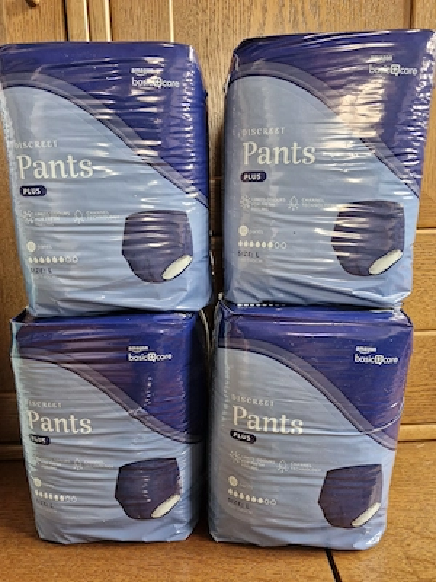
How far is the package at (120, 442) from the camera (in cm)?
47.9
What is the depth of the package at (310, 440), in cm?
46.3
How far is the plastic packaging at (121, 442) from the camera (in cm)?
47.9
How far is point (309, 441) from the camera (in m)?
0.40
